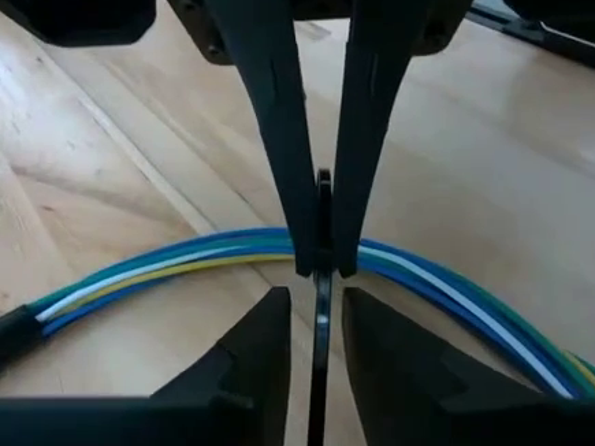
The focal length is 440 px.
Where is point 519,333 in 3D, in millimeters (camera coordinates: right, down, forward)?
(63, 31, 128)

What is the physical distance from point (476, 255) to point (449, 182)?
1.44 inches

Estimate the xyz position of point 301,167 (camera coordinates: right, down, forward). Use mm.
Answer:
(1, -13, 106)

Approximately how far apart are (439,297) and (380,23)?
3.35 inches

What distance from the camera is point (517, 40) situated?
0.25m

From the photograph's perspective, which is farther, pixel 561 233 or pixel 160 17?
pixel 160 17

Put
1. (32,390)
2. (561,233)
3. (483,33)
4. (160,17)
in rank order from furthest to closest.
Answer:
(160,17)
(483,33)
(561,233)
(32,390)

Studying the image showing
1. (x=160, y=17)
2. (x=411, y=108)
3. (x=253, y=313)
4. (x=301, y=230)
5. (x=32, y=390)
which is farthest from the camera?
(x=160, y=17)

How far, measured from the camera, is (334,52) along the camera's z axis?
0.26 metres

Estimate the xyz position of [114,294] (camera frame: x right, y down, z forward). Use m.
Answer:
(-0.065, 0.026, 0.154)

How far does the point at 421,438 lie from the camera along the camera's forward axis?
0.06 metres

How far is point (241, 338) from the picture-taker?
7.5cm

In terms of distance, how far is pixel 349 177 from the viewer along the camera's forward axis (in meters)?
0.11

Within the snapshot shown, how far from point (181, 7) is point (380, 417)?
96 mm

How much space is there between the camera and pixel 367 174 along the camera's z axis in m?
0.11

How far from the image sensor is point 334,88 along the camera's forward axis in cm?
23.2

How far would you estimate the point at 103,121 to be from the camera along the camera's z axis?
0.23m

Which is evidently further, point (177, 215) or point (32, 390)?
point (177, 215)

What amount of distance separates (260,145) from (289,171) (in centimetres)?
10.4

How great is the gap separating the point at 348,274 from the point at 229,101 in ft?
0.49

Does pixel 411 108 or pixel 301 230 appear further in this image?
pixel 411 108

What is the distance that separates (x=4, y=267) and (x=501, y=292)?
0.19 m

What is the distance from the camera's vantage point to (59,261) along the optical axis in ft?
0.56
